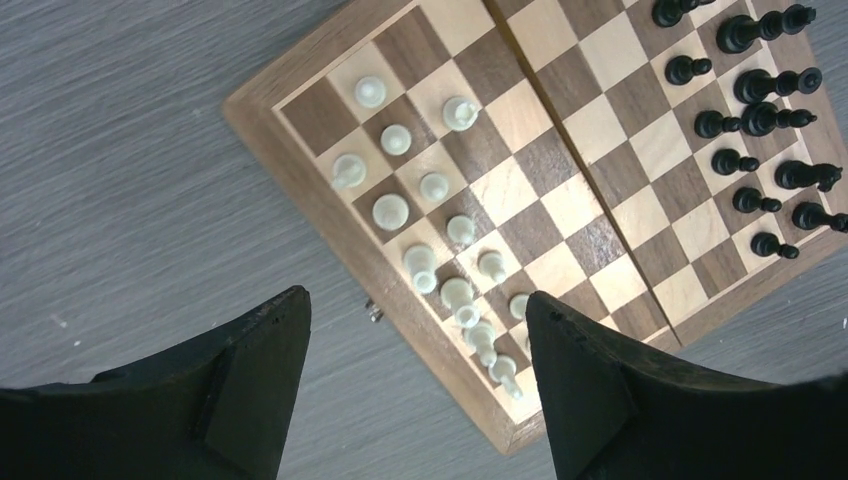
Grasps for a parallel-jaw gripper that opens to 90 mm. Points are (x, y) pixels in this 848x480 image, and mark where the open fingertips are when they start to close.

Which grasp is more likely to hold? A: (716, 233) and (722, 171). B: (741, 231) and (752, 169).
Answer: B

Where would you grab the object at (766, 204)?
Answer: [[734, 205], [769, 193]]

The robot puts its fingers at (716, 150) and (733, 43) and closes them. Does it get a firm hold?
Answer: No

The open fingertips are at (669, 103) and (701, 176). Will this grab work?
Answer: No

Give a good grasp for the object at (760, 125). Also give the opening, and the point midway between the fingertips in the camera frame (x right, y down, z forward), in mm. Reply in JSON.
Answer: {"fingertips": [[746, 152], [773, 46]], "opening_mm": 56, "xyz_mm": [187, -78, 238]}

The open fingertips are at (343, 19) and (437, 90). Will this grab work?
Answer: No

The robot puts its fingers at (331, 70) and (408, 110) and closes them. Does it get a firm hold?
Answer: Yes

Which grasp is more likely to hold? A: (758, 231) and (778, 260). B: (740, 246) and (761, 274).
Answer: A

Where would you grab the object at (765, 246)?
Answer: [[736, 233], [800, 257]]

